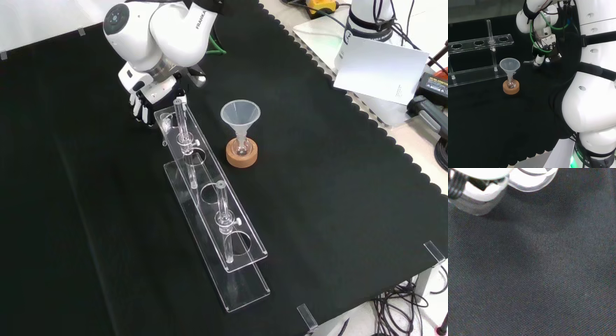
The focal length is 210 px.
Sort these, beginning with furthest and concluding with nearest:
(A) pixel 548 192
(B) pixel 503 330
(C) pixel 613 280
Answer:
(A) pixel 548 192 → (C) pixel 613 280 → (B) pixel 503 330

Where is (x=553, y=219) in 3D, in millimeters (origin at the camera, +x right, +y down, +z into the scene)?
(13, -20, 130)

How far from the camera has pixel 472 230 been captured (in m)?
0.118

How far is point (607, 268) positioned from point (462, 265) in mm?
78

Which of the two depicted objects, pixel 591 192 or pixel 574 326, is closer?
pixel 574 326

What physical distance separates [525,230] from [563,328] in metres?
0.056

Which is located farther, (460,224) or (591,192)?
(591,192)

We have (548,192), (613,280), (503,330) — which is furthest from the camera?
(548,192)

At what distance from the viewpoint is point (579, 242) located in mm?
125

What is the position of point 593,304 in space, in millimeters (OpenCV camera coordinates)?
(31, 26, 110)

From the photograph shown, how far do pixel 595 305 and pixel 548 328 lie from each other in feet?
0.088

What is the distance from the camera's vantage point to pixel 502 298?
0.341 feet

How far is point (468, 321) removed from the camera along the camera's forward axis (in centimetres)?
9.7

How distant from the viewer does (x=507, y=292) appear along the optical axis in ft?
0.346

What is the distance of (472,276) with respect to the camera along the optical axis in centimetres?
10.6

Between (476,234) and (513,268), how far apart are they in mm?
29

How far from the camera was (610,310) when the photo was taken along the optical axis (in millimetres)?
110

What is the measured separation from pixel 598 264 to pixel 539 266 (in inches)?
1.30

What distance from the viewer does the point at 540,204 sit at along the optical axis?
0.438ft

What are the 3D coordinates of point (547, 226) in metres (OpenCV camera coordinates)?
(0.009, -0.015, 0.127)

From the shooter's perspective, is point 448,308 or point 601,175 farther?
point 601,175

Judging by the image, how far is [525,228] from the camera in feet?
0.407
